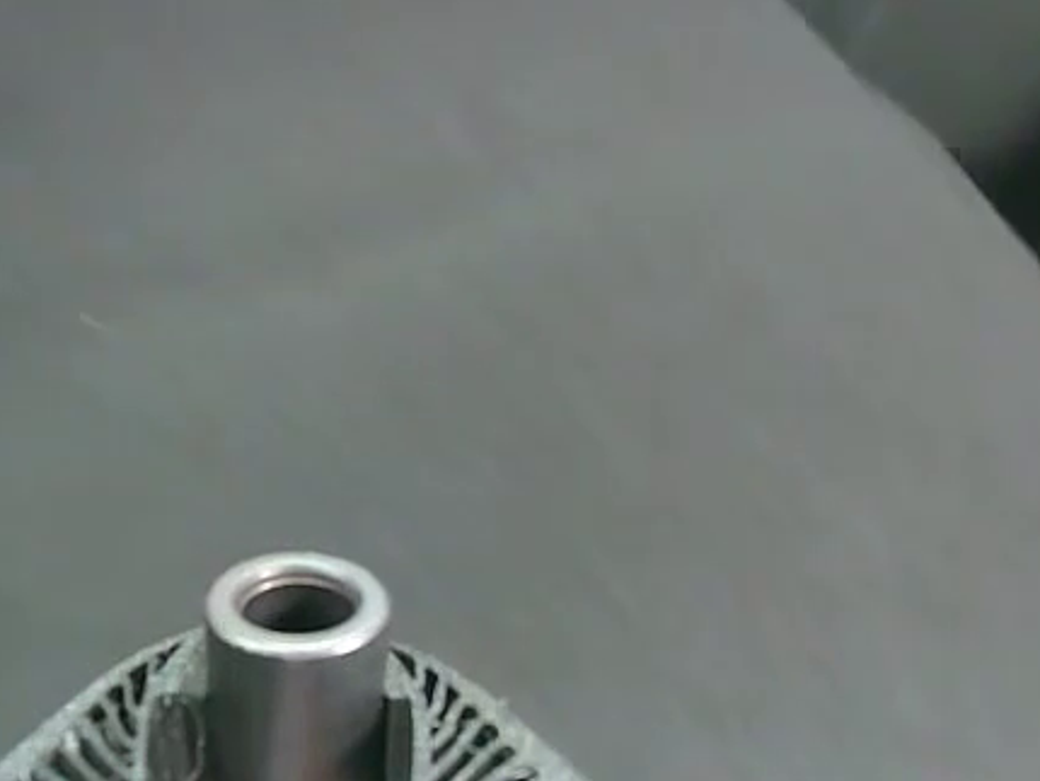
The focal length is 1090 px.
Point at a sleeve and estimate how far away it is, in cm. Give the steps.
Location: (293, 663)
Endpoints: (206, 729), (378, 733)
Span in pixels = √((378 − 206)² + (733 − 729)²) = 172 px
True span ≈ 1.9 cm
Depth = focal length × true span / span in pixels = 1090 × 1.9 / 172 = 12.0 cm
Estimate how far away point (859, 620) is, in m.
0.278
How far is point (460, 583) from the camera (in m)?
0.247
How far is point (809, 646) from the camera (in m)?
0.269
